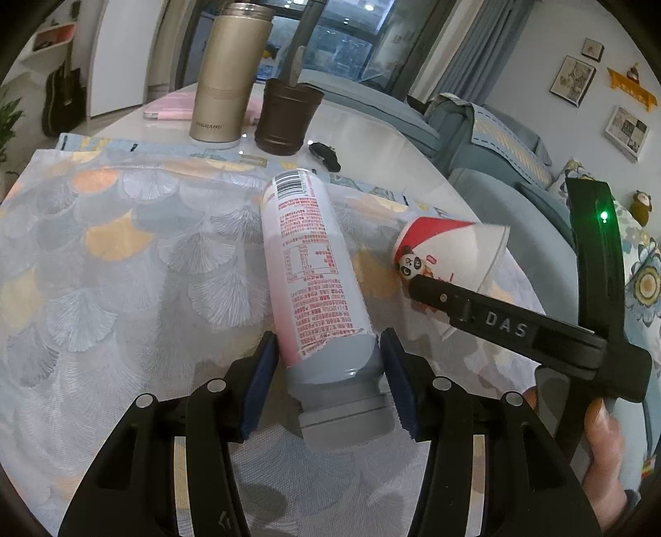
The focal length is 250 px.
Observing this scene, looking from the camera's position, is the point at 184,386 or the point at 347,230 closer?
the point at 184,386

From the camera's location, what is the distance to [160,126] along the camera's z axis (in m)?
0.258

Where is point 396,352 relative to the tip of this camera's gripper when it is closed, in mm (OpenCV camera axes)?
(27, -3, -32)

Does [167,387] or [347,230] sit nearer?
[167,387]

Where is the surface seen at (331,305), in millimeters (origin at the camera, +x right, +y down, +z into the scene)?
(1, 14, 112)

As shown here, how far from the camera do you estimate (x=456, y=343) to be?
182 mm

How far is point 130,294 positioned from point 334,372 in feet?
0.398

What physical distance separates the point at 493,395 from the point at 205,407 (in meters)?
0.203

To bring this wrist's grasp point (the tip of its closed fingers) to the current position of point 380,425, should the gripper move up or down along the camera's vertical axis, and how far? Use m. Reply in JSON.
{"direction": "down", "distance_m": 0.027}

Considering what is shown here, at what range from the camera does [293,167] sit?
27.7 cm

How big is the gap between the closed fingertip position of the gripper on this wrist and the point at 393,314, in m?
0.066

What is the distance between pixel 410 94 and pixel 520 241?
1.840m

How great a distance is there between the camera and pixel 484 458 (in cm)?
11.7

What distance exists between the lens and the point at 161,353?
10.3 cm

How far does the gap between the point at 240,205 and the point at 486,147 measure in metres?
1.024

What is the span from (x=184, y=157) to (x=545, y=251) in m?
0.827

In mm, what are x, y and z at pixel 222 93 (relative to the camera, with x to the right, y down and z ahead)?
(-120, -201, 212)

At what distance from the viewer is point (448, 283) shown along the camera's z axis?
14.3 cm

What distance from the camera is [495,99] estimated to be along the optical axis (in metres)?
1.498

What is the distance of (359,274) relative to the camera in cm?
19.2

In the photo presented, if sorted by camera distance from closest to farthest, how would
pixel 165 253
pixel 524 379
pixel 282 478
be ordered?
pixel 282 478, pixel 165 253, pixel 524 379

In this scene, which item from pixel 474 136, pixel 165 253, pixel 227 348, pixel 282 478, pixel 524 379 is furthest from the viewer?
pixel 474 136

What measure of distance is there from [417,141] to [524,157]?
54.4 cm

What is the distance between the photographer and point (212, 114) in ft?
0.749

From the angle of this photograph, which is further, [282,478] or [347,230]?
[347,230]

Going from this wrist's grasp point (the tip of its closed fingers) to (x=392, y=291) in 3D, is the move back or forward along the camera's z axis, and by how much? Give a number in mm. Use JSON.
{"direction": "forward", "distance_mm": 63}

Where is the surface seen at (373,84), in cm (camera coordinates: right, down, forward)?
(39.4, -172.0, 181.9)
